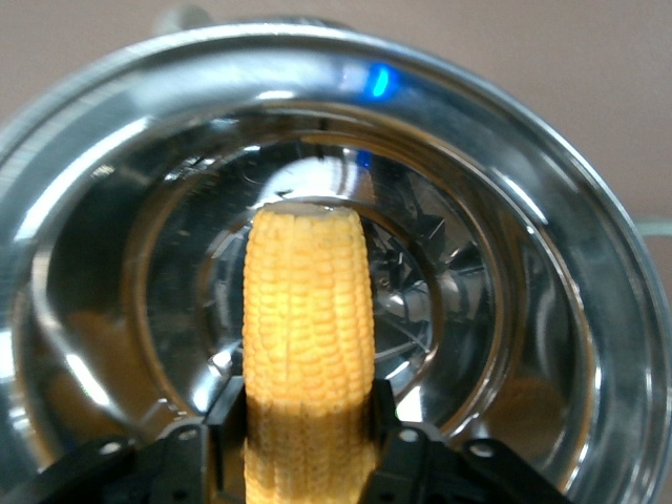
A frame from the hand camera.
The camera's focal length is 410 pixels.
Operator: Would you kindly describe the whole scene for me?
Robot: A cob of yellow corn with a flat, cut-looking end is held between the black jaws of a gripper at the bottom of the view. Behind it is a round, shiny metal bowl full of reflections, including a bright blue spot near the rim. The bowl rests on a plain, pinkish-brown surface.
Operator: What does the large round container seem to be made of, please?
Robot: Shiny metal
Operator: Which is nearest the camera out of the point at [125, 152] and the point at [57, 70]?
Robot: The point at [125, 152] is closer.
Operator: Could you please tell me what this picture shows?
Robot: A black gripper is holding a yellow ear of corn over a shiny, round metal bowl.
